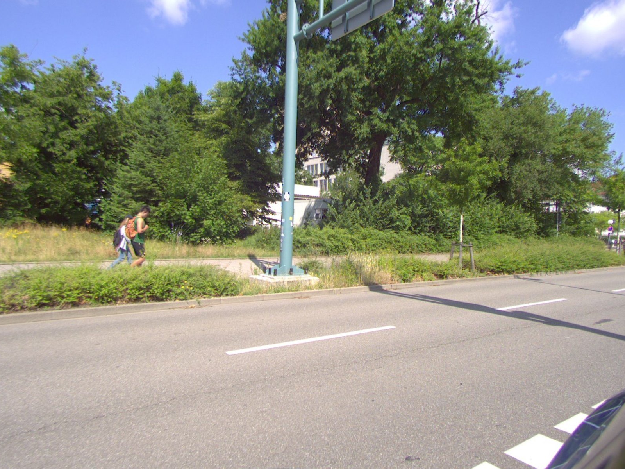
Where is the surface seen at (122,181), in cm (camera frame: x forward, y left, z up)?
(1758, 892, 237)

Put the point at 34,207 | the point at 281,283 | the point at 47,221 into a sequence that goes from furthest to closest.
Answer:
the point at 34,207 → the point at 47,221 → the point at 281,283

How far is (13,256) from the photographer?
1130 centimetres

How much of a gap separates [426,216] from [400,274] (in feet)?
40.6

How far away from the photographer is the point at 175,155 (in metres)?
18.4

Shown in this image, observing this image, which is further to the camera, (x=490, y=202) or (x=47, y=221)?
(x=490, y=202)

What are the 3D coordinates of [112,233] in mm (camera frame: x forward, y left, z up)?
(9930, 5306, 34)

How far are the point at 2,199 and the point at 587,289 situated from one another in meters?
26.5

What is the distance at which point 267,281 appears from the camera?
9.17 m

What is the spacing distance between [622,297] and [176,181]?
49.8ft

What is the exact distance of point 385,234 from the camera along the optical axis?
65.4 ft

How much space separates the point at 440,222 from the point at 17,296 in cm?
2101

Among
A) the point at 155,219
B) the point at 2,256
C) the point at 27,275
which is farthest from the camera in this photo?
the point at 155,219

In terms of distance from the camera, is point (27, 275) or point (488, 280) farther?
point (488, 280)

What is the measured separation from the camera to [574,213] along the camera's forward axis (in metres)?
35.1

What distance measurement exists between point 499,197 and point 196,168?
2363cm

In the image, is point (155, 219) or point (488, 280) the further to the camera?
point (155, 219)

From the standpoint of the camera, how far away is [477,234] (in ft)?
82.8

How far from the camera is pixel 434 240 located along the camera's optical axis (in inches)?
868

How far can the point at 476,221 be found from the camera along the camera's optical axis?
987 inches

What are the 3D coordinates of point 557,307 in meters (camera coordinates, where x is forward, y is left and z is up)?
(8.58, -5.12, -1.47)

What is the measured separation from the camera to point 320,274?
10224 millimetres

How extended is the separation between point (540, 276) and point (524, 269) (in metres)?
0.57
